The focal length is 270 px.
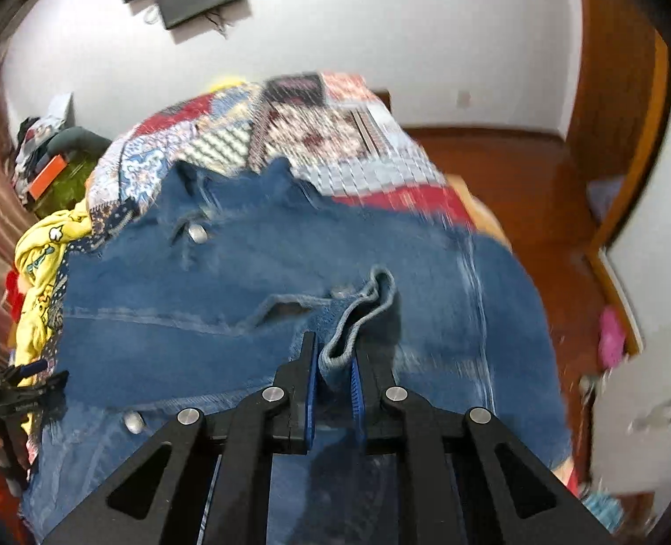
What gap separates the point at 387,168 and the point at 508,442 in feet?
1.144

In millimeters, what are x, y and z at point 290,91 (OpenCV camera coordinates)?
(-98, -402, 502)

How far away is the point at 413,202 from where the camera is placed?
28.0 cm

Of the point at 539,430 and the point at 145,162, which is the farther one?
the point at 145,162

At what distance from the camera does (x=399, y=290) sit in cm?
19.3

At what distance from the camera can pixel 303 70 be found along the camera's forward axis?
41.34 inches

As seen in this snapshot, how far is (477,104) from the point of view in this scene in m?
1.201

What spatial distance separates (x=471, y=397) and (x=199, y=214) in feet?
1.015

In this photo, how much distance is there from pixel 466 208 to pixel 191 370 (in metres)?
0.304

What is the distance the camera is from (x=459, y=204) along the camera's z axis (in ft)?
0.901

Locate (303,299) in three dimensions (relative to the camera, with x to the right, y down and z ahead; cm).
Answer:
(-2.5, 2.1, 20.7)

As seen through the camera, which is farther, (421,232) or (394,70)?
(394,70)

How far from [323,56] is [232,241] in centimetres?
124.4

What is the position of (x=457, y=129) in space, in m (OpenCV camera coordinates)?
(0.729, -0.849, 1.336)

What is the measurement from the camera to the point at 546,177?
3.523 ft

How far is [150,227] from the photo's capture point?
0.284 meters

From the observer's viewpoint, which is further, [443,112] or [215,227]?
[443,112]

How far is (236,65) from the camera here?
0.974 meters

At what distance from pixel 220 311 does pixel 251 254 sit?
0.228ft

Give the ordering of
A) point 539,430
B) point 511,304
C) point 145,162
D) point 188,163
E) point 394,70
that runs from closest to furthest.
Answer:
1. point 539,430
2. point 511,304
3. point 188,163
4. point 145,162
5. point 394,70

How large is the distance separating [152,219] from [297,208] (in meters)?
0.194

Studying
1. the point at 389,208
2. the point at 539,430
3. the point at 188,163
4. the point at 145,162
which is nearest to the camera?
the point at 539,430

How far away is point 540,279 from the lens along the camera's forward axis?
761mm
